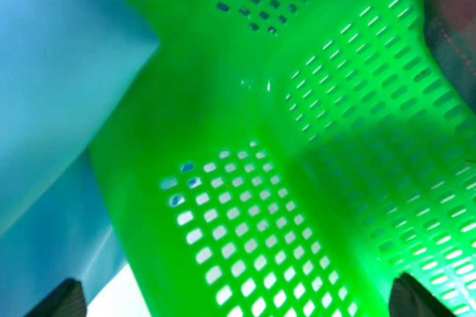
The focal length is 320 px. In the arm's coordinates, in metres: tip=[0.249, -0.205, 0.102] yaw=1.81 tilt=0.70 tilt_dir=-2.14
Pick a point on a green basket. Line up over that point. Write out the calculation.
Green basket: pixel (270, 110)
Where the gripper would land: (325, 202)
Error right in the image ≈ -0.031 m
Error up in the image ≈ 0.053 m
Image right, in the arm's axes = (cos(yaw), sin(yaw)) = (cos(1.81), sin(1.81)) = (-0.237, 0.972)
Image up, in the arm's axes = (-sin(yaw), cos(yaw)) = (-0.972, -0.237)
Move = error right · image right + error up · image up = -0.031 · (-0.237, 0.972) + 0.053 · (-0.972, -0.237) = (-0.044, -0.043) m
Target = tip + move = (0.249, -0.205) + (-0.044, -0.043) = (0.205, -0.248) m
Distance to move = √((-0.044)² + (-0.043)²) = 0.062 m
Already lined up (within 0.02 m)? 0.062 ≥ 0.02, so no
